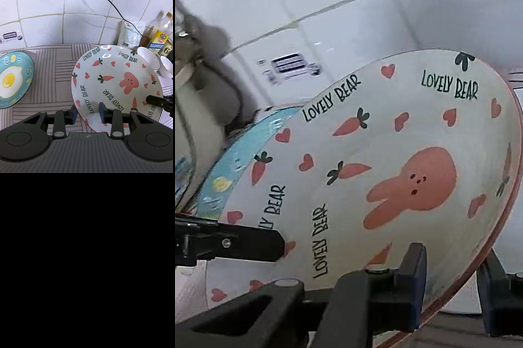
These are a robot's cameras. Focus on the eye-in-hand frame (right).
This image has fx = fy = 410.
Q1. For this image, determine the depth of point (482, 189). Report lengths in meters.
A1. 0.161 meters.

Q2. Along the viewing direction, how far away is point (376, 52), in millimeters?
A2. The camera is 490 millimeters from point (376, 52).

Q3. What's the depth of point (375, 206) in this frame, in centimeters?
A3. That's 20.3 centimeters.

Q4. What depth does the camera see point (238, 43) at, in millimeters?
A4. Roughly 599 millimeters from the viewpoint.

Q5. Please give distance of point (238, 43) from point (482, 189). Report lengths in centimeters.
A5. ~53.6 centimeters

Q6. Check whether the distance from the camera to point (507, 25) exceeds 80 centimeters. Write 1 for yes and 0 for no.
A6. 0

